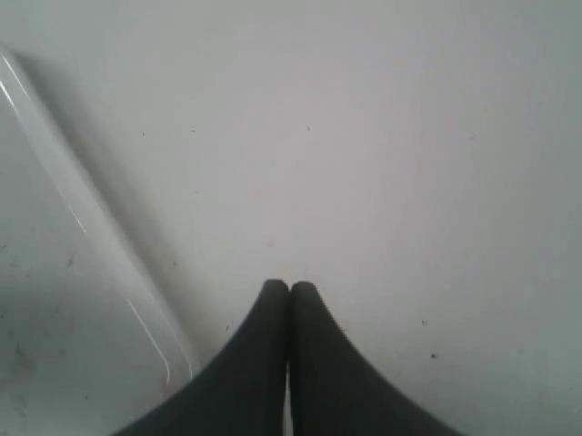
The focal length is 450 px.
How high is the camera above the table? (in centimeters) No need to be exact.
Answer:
Around 26 cm
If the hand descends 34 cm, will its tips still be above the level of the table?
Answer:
No
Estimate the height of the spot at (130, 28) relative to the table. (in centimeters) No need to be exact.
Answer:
Around 0 cm
